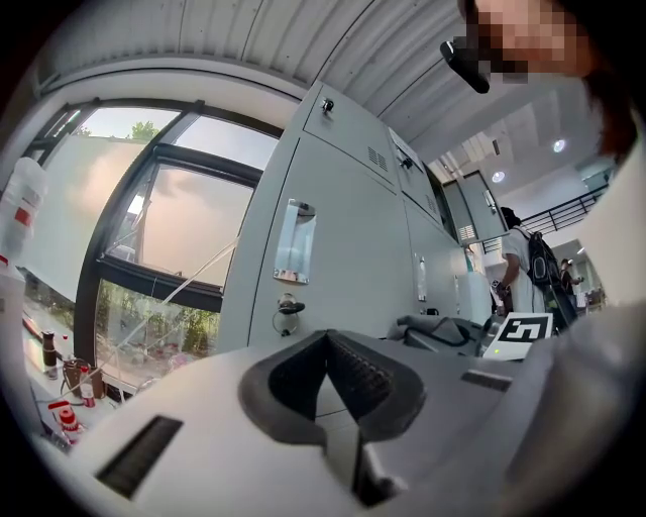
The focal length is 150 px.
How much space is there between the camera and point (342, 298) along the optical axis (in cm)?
19.5

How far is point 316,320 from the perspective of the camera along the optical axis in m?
0.169

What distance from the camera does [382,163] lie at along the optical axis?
1.197 feet

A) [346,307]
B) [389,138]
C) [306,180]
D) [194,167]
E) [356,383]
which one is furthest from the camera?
[194,167]

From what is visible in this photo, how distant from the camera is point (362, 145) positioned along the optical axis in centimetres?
34.1

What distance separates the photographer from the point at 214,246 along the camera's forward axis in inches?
33.89

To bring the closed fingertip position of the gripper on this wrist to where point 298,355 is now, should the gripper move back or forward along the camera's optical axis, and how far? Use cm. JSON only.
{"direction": "back", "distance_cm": 3.6}

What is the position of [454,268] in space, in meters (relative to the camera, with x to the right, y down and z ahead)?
(0.491, 0.042, 0.479)

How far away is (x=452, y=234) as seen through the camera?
0.687m

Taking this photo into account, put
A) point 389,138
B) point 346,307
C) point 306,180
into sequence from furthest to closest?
point 389,138 → point 306,180 → point 346,307

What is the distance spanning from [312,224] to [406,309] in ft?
0.750

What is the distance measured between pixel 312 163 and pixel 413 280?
299 mm

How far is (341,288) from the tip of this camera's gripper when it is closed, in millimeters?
90

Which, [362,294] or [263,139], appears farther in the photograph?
[263,139]

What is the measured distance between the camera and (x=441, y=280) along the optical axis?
0.379 metres

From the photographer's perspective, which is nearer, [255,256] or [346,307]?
[255,256]

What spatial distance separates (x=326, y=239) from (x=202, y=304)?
0.779 meters

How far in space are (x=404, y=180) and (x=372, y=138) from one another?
6.42 inches

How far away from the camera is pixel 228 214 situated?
92.0 centimetres

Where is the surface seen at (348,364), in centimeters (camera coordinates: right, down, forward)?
(1.3, 6.2, 7.7)

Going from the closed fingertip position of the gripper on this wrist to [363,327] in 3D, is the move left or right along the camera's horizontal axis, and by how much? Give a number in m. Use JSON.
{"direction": "right", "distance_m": 0.045}

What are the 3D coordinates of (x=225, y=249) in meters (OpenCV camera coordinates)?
(-0.367, -0.026, 0.498)

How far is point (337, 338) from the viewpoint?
0.092m

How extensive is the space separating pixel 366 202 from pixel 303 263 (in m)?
0.180

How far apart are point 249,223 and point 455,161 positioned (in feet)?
21.560

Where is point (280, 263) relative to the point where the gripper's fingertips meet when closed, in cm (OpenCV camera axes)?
(-5.9, -4.7, 5.5)

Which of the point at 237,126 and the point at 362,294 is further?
the point at 237,126
